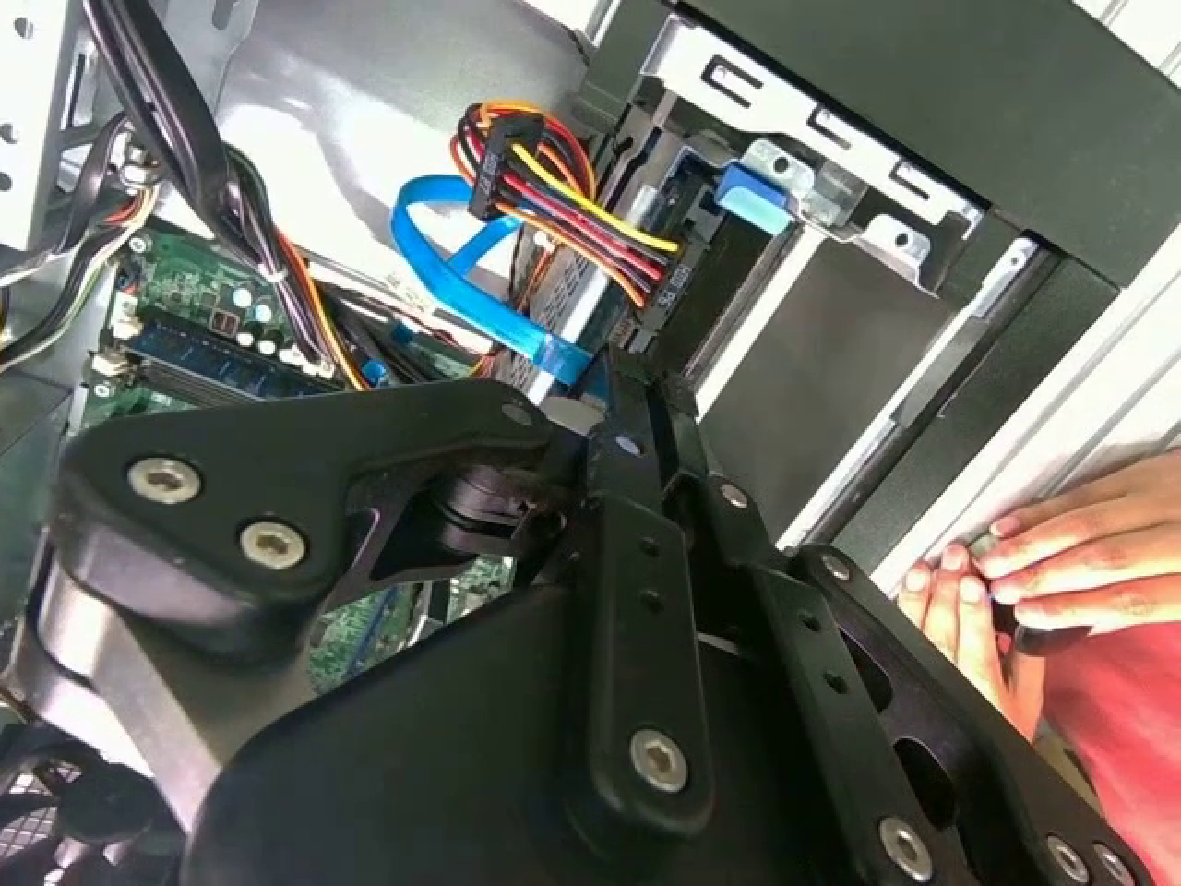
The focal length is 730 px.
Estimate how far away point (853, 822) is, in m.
0.067
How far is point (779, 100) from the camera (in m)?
0.144
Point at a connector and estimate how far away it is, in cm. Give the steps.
Pixel: (523, 130)
Edge pixels: (487, 220), (522, 115)
Apparent size = √((522 − 487)² + (220 − 115)²) = 111 px
Real size ≈ 2.5 cm
Distance = focal length × real size / apparent size = 730 × 2.5 / 111 = 16.4 cm
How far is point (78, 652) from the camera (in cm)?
7.1
